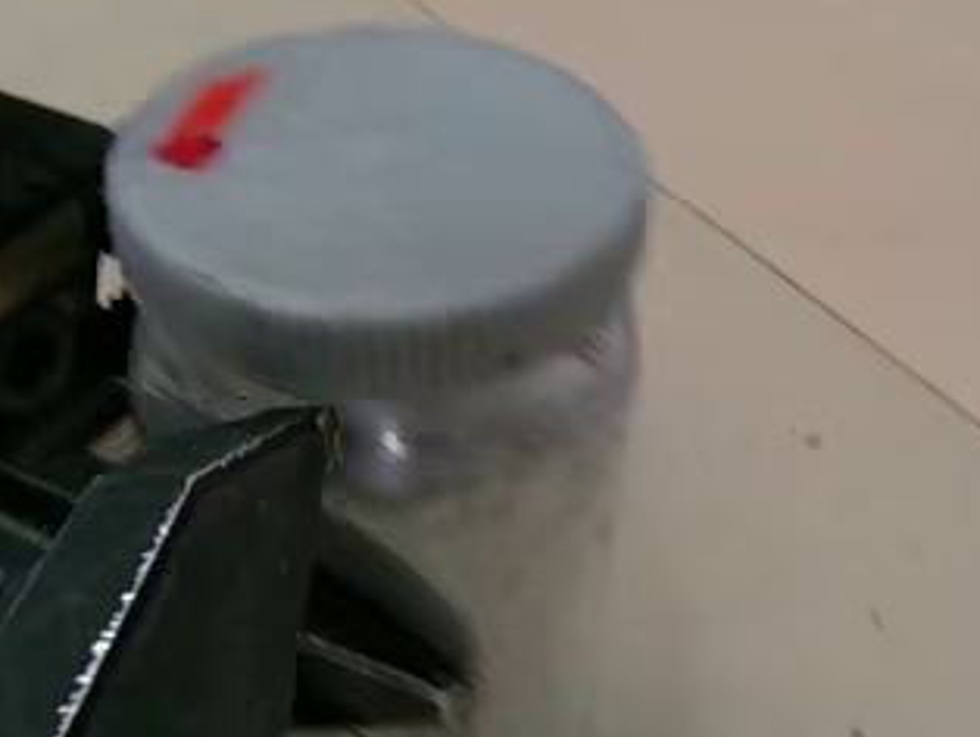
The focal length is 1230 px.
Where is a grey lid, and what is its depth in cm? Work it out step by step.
Pixel: (413, 217)
Edges: (118, 239), (648, 180)
Size in pixels = √((648 - 118)² + (239 - 180)²) = 533 px
Physical size ≈ 5.3 cm
Distance from the camera = focal length × physical size / size in pixels = 1230 × 5.3 / 533 = 12.2 cm
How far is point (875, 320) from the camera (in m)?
0.425
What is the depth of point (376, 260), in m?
0.112
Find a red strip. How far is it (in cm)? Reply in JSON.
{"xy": [191, 145], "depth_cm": 12.4}
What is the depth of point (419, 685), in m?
0.133
